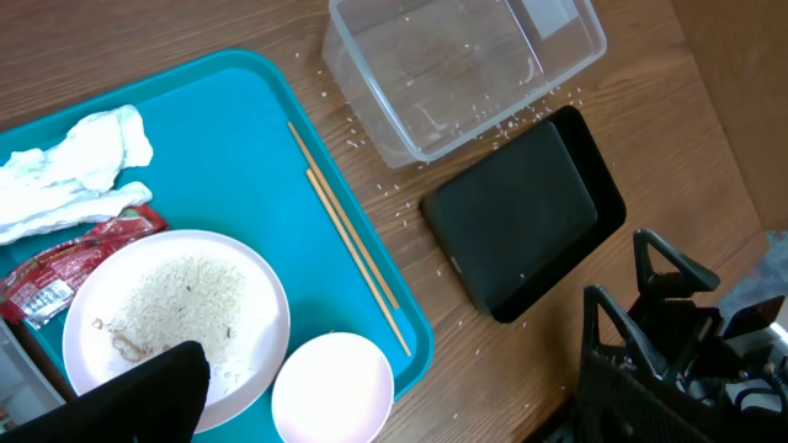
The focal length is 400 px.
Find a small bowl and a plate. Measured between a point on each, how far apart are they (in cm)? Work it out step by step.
Small bowl: pixel (333, 400), depth: about 41.9 cm
Plate: pixel (94, 361), depth: about 34.5 cm
Gap across the image: about 20.8 cm
Depth gap = 41.9 - 34.5 = 7.4 cm
Straight-line distance = sqrt(gap across the image^2 + depth gap^2) = sqrt(20.8^2 + 7.4^2) = 22.1 cm
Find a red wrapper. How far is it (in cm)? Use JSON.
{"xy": [40, 287], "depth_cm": 33.0}
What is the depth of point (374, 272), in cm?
45.6
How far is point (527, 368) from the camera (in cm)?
52.6
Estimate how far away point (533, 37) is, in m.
0.561
